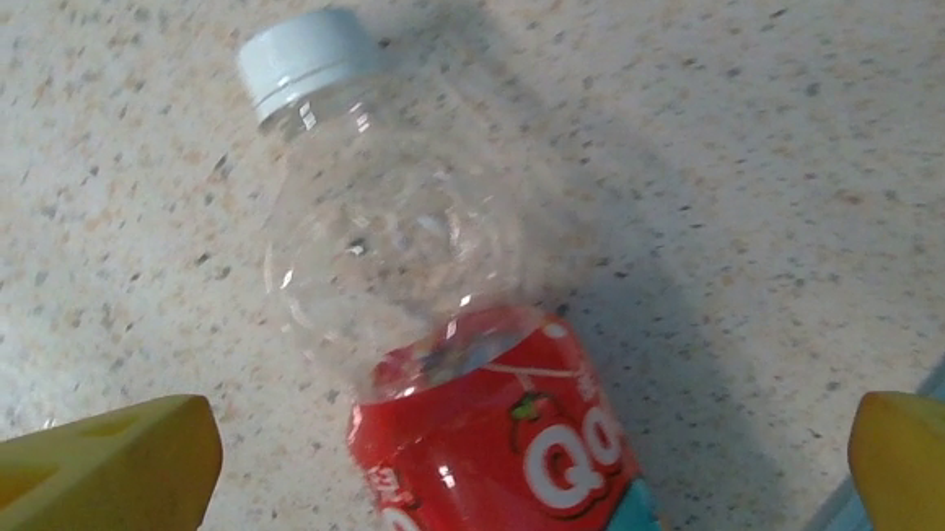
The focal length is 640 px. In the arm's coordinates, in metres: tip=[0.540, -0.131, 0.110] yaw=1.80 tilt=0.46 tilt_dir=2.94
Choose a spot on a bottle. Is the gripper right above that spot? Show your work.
Bottle: pixel (491, 450)
Where the gripper would land: (466, 295)
Gap right in the image: about 0.000 m
Gap up in the image: about -0.026 m
Image right, in the arm's axes = (cos(yaw), sin(yaw)) = (cos(1.80), sin(1.80)) = (-0.227, 0.974)
Image up, in the arm's axes = (-sin(yaw), cos(yaw)) = (-0.974, -0.227)
Move = gap right * image right + gap up * image up = 0.000 * (-0.227, 0.974) + (-0.026) * (-0.974, -0.227) = (0.025, 0.006) m
Target = tip + move = (0.540, -0.131) + (0.025, 0.006) = (0.565, -0.125) m
Distance to move = sqrt(0.025^2 + 0.006^2) = 0.026 m
Lined up (within 0.02 m)? 0.026 >= 0.02, so no
